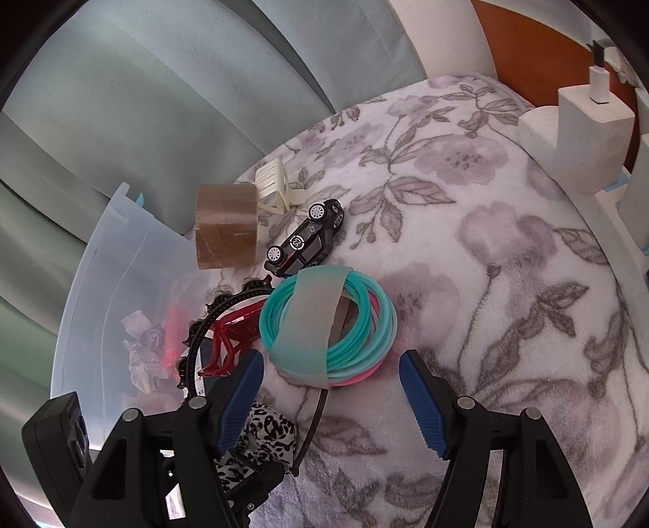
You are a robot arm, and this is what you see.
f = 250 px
Estimate depth: the surface at (276,74). I need it in mm. 193 millimetres
Compute the depth of the surface at (473,220) in camera coordinates. I need it in mm. 130 millimetres
distance camera the surface at (393,120)
I need it in mm. 211 millimetres
In this picture, how far from the camera is the surface at (525,285) in mm? 100 millimetres
what is distance of the surface at (397,347) to the camera
I need it in mm. 131 millimetres
Guess how far the surface at (321,326) is from the lens. I need it in mm. 121 millimetres
Can you tell if the surface at (441,441) is more than 30 millimetres away from the camera? Answer yes or no. yes
I need the actual distance from the surface at (397,347) to the surface at (276,74), not the on-screen one. I need it in mm. 286 millimetres
